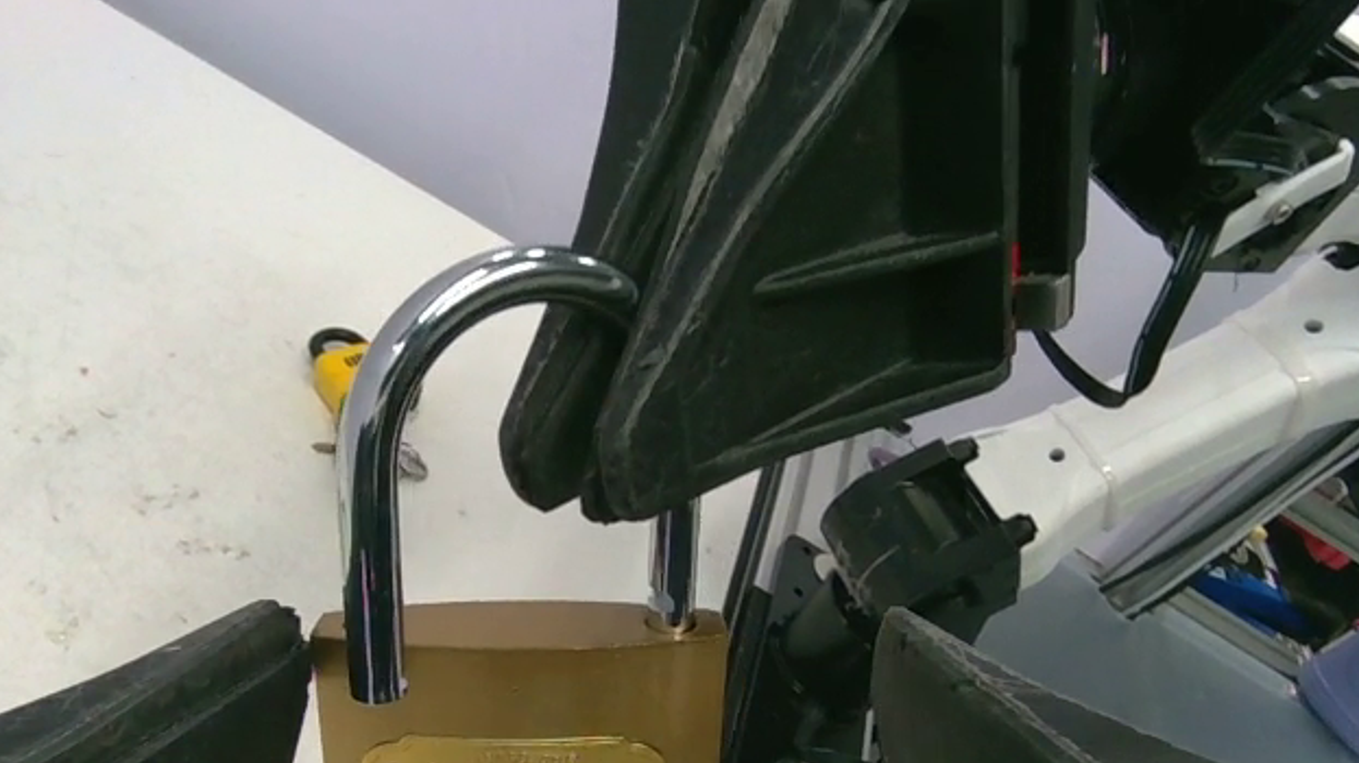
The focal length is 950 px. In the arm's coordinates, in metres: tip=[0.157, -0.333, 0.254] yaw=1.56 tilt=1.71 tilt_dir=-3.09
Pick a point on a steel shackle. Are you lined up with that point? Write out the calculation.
Steel shackle: pixel (513, 275)
Where the gripper would land if lowered straight down: (582, 622)
Offset right in the picture: about -0.031 m
Offset up in the picture: about 0.009 m
Picture right, in the arm's axes = (cos(yaw), sin(yaw)) = (cos(1.56), sin(1.56)) = (0.011, 1.000)
Picture up, in the arm's axes = (-sin(yaw), cos(yaw)) = (-1.000, 0.011)
Move = offset right * picture right + offset up * picture up = -0.031 * (0.011, 1.000) + 0.009 * (-1.000, 0.011) = (-0.009, -0.031) m
New position = tip + move = (0.157, -0.333) + (-0.009, -0.031) = (0.148, -0.364) m
Length of the move = sqrt((-0.009)^2 + (-0.031)^2) = 0.032 m
Lined up (within 0.02 m)? 0.032 >= 0.02, so no
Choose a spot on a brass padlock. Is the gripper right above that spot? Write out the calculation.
Brass padlock: pixel (520, 716)
Where the gripper would land if lowered straight down: (582, 622)
Offset right in the picture: about -0.008 m
Offset up in the picture: about -0.018 m
Picture right, in the arm's axes = (cos(yaw), sin(yaw)) = (cos(1.56), sin(1.56)) = (0.011, 1.000)
Picture up, in the arm's axes = (-sin(yaw), cos(yaw)) = (-1.000, 0.011)
Move = offset right * picture right + offset up * picture up = -0.008 * (0.011, 1.000) + (-0.018) * (-1.000, 0.011) = (0.018, -0.008) m
New position = tip + move = (0.157, -0.333) + (0.018, -0.008) = (0.175, -0.341) m
Length of the move = sqrt(0.018^2 + (-0.008)^2) = 0.01970 m
Lined up (within 0.02 m)? 0.01970 < 0.02, so yes
